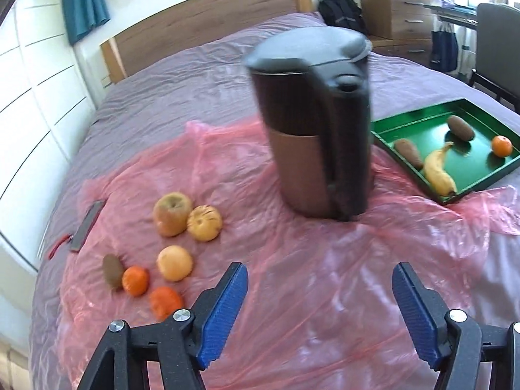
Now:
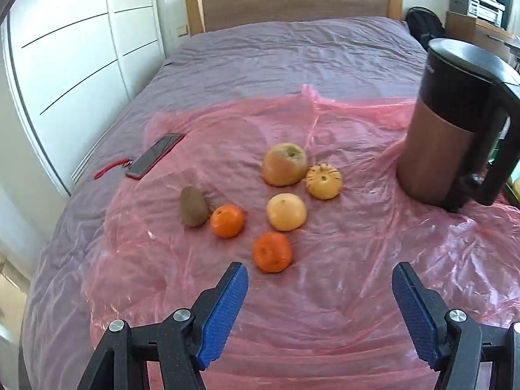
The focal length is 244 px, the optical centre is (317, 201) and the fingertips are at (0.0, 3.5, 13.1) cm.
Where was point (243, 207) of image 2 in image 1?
[145, 265]
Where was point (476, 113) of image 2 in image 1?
[302, 115]
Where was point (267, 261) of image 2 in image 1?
[160, 314]
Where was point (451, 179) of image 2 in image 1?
[325, 187]
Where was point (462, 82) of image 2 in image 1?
[278, 87]
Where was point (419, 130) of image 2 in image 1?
[272, 147]
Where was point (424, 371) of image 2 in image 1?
out of view
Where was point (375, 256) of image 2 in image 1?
[250, 293]
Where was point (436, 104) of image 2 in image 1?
[268, 118]
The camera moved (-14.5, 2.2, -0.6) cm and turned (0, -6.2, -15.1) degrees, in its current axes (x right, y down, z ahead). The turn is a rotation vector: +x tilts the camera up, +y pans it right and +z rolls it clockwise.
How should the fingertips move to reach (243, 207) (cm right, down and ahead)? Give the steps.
Same point in image 1: (145, 265)
Lens distortion: too large to triangulate
Estimated depth ≈ 34.1 cm
Right of the camera ≈ -10.6 cm
Down from the camera ≈ 0.9 cm
From the fingertips = (right, down, depth) − fingertips = (-10.6, 0.9, 34.1) − (0.0, 3.5, 13.1) = (-10.6, -2.6, 21.0) cm
Between the fingers? no
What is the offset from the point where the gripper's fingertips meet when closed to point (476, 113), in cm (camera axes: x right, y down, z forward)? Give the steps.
Same point in image 1: (302, 115)
Lens distortion: too large to triangulate
Estimated depth ≈ 21.8 cm
Right of the camera ≈ 17.8 cm
Down from the camera ≈ -9.9 cm
From the fingertips = (right, down, depth) − fingertips = (17.8, -9.9, 21.8) − (0.0, 3.5, 13.1) = (17.8, -13.4, 8.7) cm
Between the fingers? no
